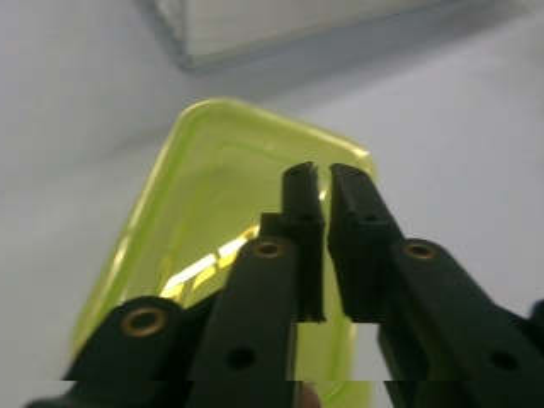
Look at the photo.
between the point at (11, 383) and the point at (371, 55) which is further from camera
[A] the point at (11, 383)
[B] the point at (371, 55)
[B]
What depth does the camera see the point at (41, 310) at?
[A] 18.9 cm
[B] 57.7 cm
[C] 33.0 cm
[A]
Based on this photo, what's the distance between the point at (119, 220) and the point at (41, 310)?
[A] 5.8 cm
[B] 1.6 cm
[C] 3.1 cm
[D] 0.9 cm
[A]
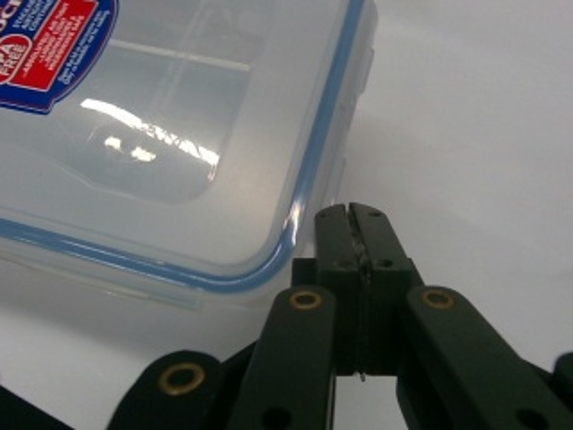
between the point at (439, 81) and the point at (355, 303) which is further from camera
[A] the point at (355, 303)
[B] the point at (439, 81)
[B]
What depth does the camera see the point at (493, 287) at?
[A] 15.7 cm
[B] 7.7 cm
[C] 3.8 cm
[A]
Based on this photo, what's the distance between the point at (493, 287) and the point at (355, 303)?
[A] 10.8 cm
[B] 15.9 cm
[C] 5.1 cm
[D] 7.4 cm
[A]
